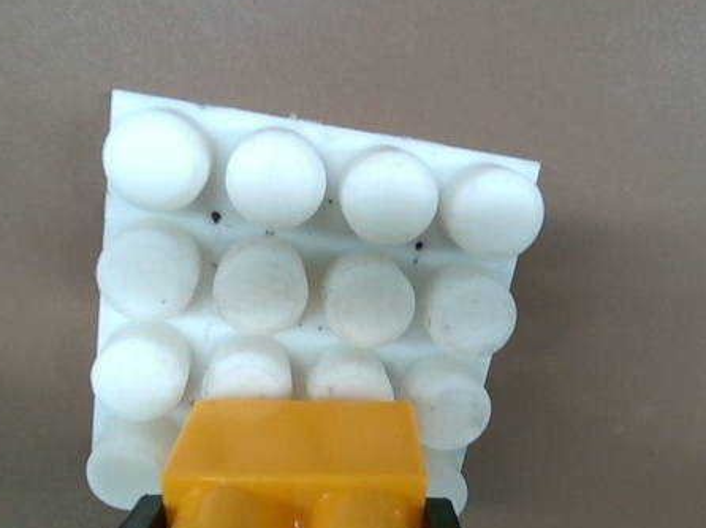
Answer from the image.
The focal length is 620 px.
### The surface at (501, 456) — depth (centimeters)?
22.7

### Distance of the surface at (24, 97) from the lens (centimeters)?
17.3

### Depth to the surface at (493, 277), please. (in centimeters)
18.7

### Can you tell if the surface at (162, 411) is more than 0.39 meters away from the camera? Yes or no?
No

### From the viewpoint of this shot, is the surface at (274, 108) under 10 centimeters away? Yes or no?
No

